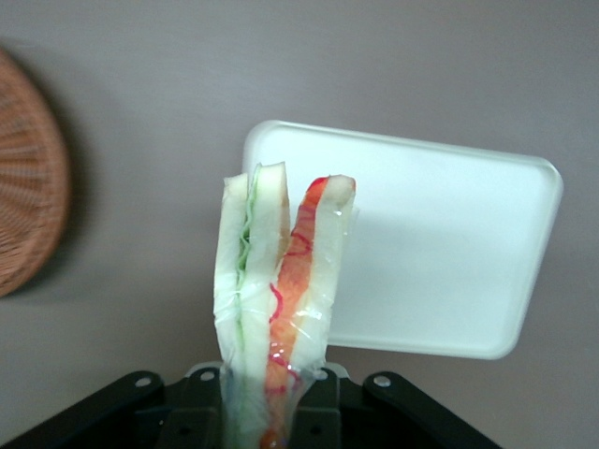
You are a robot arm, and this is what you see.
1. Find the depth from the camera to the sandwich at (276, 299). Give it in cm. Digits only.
12.7
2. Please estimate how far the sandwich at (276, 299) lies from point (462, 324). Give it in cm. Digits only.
42.7
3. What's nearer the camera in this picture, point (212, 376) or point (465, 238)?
point (212, 376)
